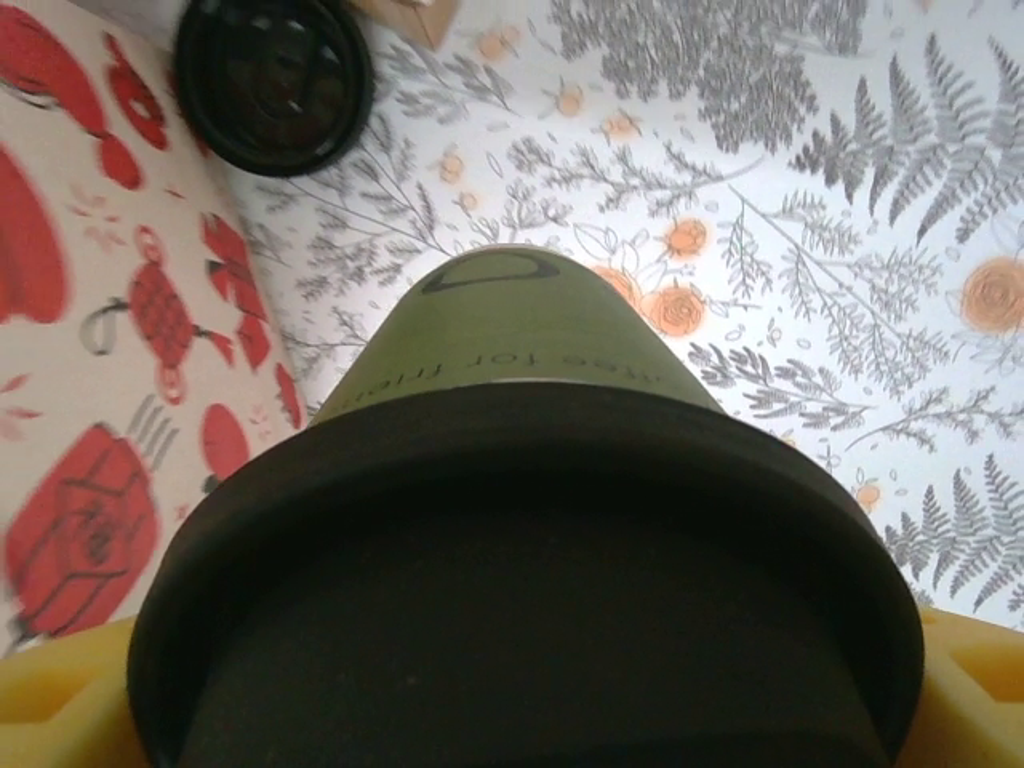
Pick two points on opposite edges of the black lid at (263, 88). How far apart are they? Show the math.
Actual size ≈ 8.8 cm
Endpoints: (178, 88), (372, 88)
Size in pixels = 372 − 178 = 194 px
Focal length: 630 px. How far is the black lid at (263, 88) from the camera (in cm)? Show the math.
Depth = focal length × actual size ÷ size in pixels = 630 × 8.8 ÷ 194 = 28.6 cm
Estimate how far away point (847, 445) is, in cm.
35.8
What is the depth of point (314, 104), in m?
0.302
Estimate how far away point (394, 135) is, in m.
0.322
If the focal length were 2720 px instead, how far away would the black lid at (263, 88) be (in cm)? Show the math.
Depth = focal length × actual size ÷ size in pixels = 2720 × 8.8 ÷ 194 = 123.4 cm
